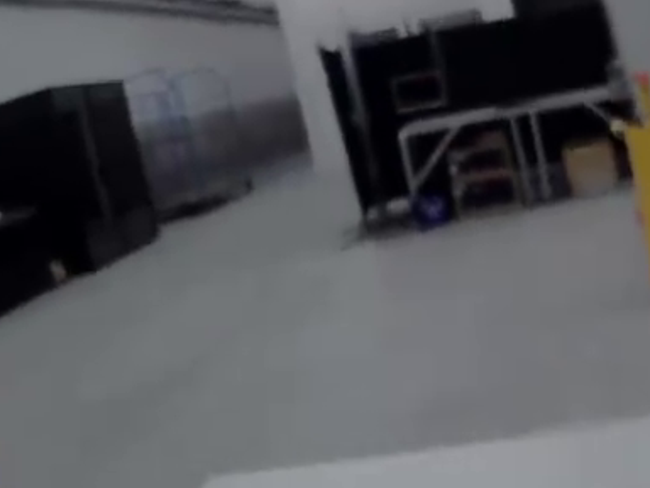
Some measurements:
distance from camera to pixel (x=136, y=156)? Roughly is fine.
about 776 cm
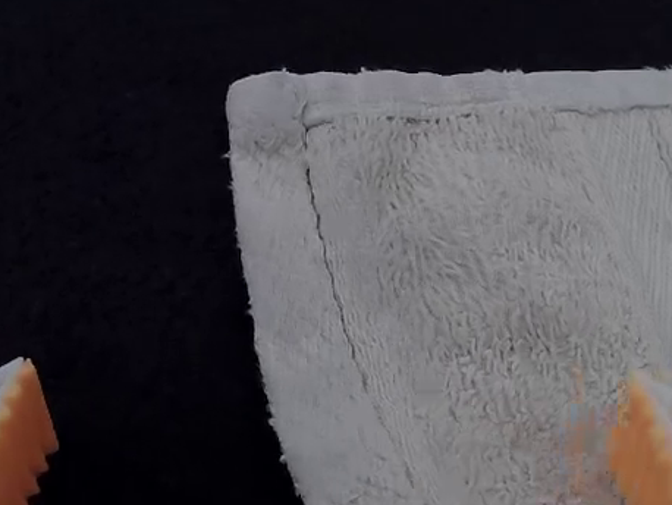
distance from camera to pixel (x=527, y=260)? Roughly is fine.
about 14 cm
